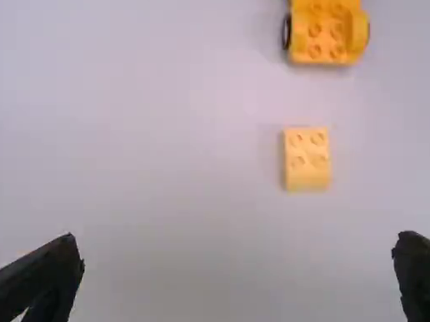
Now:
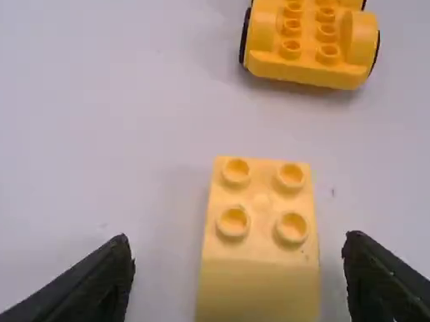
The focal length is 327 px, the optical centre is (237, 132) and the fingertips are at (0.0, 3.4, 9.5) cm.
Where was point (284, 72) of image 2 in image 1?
[312, 62]
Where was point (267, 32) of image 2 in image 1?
[303, 40]
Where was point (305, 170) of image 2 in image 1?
[324, 133]
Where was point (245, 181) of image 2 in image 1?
[300, 142]
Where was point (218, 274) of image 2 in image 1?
[295, 179]
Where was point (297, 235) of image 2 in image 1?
[324, 165]
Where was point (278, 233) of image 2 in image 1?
[315, 162]
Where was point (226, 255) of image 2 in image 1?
[296, 173]
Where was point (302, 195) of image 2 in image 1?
[323, 146]
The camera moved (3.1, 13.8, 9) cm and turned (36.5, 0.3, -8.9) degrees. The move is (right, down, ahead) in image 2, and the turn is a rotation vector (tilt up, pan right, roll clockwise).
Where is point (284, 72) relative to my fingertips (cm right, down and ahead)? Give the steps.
Match in image 1: (312, 62)
Lens distortion: small
Corrected for the turn = (312, 62) rotated by (-36.5, -0.3, 8.9) degrees = (310, 294)
Parallax in y = 294 − 72 = 222 px
Pixels from centre = 294 − 132 = 162 px
Depth = (focal length × move down − pixels from centre × move ahead) ÷ parallax = (327 × 13.8 − 162 × 9) ÷ 222 = (4512.6 − 1458) ÷ 222 = 3054.6 ÷ 222 = 13.8 cm
Right of the camera = (x − centre x) × depth ÷ focal length = (284 − 237) × 13.8 ÷ 327 = 2.0 cm
Down from the camera = (y − centre y) × depth ÷ focal length = (72 − 132) × 13.8 ÷ 327 = -2.5 cm
Offset = (right, down, depth) − fingertips = (2.0, -2.5, 13.8) − (0.0, 3.4, 9.5) = (2.0, -5.9, 4.3) cm
If I closed now, would that point be between the fingertips? no
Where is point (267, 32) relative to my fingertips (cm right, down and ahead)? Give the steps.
Match in image 1: (303, 40)
Lens distortion: small
Corrected for the turn = (303, 40) rotated by (-36.5, -0.3, 8.9) degrees = (301, 267)
Parallax in y = 267 − 32 = 235 px
Pixels from centre = 267 − 132 = 135 px
Depth = (focal length × move down − pixels from centre × move ahead) ÷ parallax = (327 × 13.8 − 135 × 9) ÷ 235 = (4512.6 − 1215) ÷ 235 = 3297.6 ÷ 235 = 14.0 cm
Right of the camera = (x − centre x) × depth ÷ focal length = (267 − 237) × 14.0 ÷ 327 = 1.3 cm
Down from the camera = (y − centre y) × depth ÷ focal length = (32 − 132) × 14.0 ÷ 327 = -4.3 cm
Offset = (right, down, depth) − fingertips = (1.3, -4.3, 14.0) − (0.0, 3.4, 9.5) = (1.3, -7.7, 4.5) cm
If I closed now, would that point be between the fingertips? no
